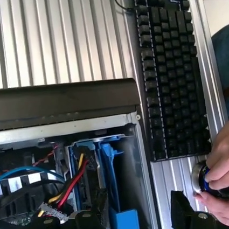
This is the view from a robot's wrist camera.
I need to know: is the disk seen at (111, 165) over 50 cm from the camera? Yes or no?

no

The point at (217, 26) — depth?

64.0 cm

Who's closer to the camera, the point at (46, 174) or the black keyboard seen at (171, 70)?

the point at (46, 174)

Give me the range from the camera to the point at (22, 80).

35.4 cm

Which of the point at (49, 171) and the ribbed aluminium table seen at (47, 33) is at the greater distance from the camera?

the ribbed aluminium table seen at (47, 33)

Would you say the point at (1, 36) is behind the point at (89, 83), depth-wise, from the camera's view? Yes or no?

yes

Length of the straight line joining the disk seen at (111, 165) and the ribbed aluminium table seen at (47, 33)?

26.9 cm

